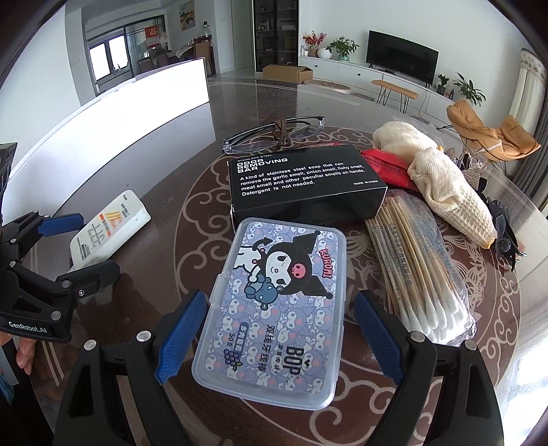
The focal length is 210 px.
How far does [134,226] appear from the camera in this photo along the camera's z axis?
14.3cm

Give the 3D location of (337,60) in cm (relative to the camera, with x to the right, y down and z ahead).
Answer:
(77.3, -226.2, 195.6)

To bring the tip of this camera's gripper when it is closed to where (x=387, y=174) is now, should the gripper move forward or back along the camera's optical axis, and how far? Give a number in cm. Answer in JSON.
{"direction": "forward", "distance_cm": 4.0}

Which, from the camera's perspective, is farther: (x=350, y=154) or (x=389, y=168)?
(x=389, y=168)

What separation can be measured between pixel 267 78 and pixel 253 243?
3.15 metres

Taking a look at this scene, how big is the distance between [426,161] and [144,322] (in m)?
0.25

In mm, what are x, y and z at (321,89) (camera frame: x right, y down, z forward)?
(106, -355, 416)

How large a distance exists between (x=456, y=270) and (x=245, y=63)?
4.87 meters

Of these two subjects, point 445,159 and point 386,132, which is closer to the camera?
point 445,159

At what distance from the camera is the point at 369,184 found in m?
0.13

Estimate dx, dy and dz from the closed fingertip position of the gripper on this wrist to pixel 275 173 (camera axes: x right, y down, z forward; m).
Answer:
(-0.002, -0.077, 0.007)

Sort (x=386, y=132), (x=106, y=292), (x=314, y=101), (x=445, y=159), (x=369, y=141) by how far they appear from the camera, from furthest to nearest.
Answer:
(x=314, y=101)
(x=369, y=141)
(x=386, y=132)
(x=445, y=159)
(x=106, y=292)

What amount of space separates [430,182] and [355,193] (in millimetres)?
85

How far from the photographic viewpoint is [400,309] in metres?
0.10

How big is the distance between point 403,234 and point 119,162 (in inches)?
14.08

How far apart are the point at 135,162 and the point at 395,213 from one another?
0.31 meters

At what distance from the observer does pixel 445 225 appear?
15.4cm

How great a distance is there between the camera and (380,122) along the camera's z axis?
0.962 feet

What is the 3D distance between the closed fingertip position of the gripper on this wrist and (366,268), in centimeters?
6.0

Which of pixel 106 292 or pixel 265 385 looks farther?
pixel 106 292

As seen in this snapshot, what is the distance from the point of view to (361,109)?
0.33m

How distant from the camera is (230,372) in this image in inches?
2.68

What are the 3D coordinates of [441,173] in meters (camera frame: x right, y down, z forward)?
(0.138, -0.052, 0.132)

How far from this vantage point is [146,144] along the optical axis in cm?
26.3

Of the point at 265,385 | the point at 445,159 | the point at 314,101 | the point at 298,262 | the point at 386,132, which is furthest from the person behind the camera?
the point at 314,101

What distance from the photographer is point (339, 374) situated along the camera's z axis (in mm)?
92

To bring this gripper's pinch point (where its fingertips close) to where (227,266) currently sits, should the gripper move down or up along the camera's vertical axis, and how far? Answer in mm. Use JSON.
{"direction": "up", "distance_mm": 22}
